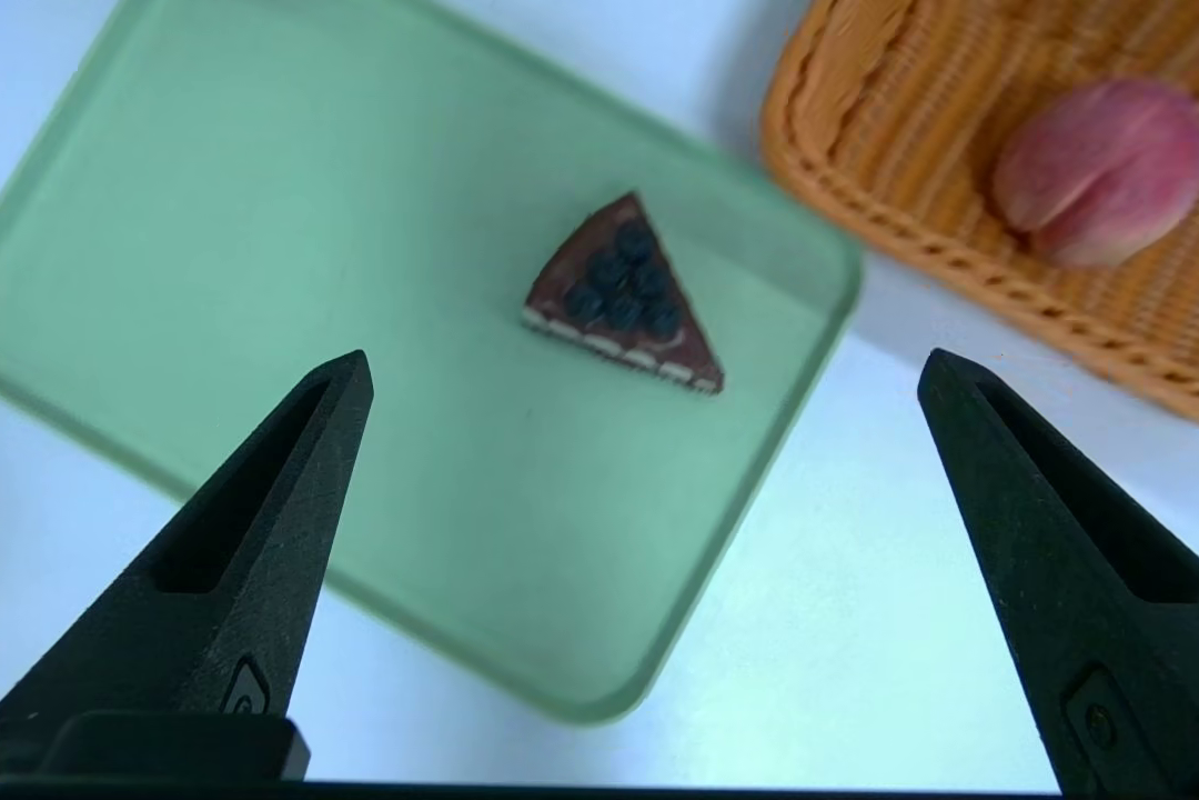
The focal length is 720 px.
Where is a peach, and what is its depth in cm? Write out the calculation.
Position in the image: (1100, 170)
Edges: (1057, 101), (1156, 239)
Span in pixels = √((1156 − 1057)² + (239 − 101)²) = 170 px
Real span ≈ 7.0 cm
Depth = focal length × real span / span in pixels = 720 × 7.0 / 170 = 29.6 cm
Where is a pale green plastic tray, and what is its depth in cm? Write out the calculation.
Position in the image: (315, 170)
Edges: (57, 106), (750, 496)
Span in pixels = √((750 − 57)² + (496 − 106)²) = 795 px
Real span ≈ 38.9 cm
Depth = focal length × real span / span in pixels = 720 × 38.9 / 795 = 35.2 cm
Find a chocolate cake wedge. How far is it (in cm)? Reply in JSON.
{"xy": [606, 301], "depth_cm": 30.2}
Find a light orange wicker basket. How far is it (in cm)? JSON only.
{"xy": [913, 79], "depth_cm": 35.0}
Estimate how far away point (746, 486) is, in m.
0.343
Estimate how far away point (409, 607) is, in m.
0.339
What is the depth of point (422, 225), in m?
0.351
